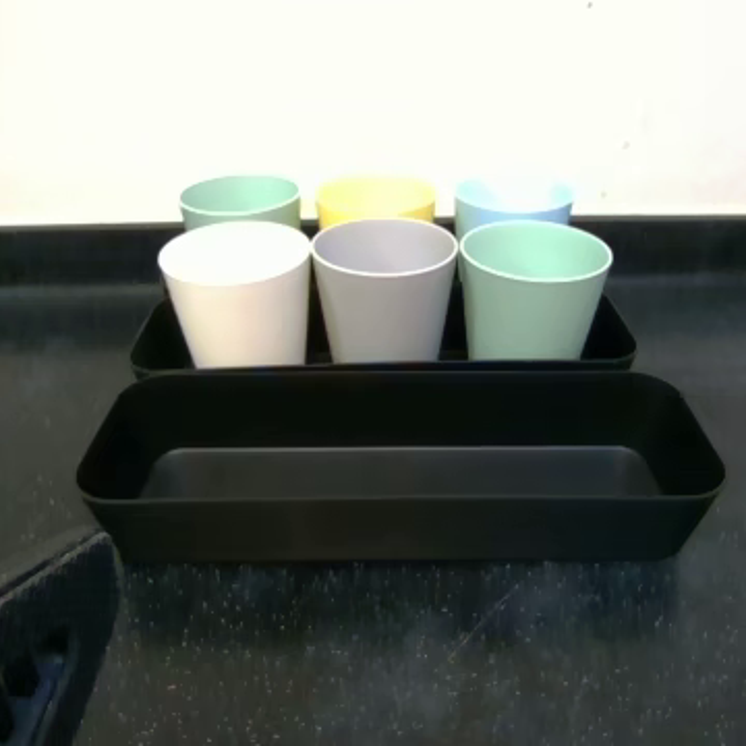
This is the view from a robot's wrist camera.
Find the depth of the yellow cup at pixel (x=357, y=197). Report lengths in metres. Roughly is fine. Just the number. 0.42
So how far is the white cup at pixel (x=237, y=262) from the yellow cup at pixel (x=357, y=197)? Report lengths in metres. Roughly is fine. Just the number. 0.11
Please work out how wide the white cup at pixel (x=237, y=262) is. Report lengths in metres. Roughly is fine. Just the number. 0.06
